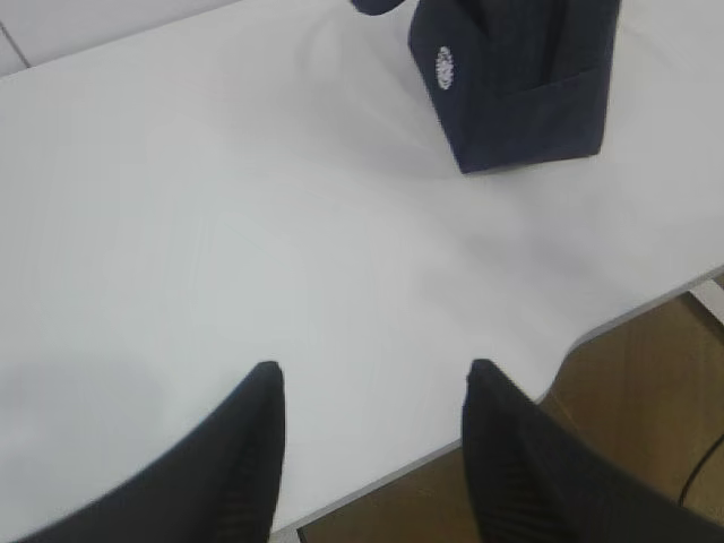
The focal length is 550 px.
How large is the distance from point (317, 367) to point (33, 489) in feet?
0.64

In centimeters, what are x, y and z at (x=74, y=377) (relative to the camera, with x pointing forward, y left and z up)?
(40.1, 20.6, -8.9)

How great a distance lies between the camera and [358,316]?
15.90 inches

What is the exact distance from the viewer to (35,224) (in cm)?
49.8

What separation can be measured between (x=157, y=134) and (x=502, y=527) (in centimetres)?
53.8

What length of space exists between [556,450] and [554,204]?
387mm

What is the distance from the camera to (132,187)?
1.682 feet

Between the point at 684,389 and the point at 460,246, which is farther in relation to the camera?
the point at 684,389

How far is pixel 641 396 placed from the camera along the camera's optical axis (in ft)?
3.39

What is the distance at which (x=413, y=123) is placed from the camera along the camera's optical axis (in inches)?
20.25

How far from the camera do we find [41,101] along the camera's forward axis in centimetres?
60.9

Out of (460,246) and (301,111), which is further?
(301,111)

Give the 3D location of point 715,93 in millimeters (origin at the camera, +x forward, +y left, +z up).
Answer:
(489, -308, 139)

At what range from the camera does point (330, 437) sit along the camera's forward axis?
1.161ft

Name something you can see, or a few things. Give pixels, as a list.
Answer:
- lunch bag (522, 79)
- small round white logo (445, 66)

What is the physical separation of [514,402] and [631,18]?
588 millimetres

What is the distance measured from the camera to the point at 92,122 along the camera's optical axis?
577 mm

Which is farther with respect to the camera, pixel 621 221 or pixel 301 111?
pixel 301 111
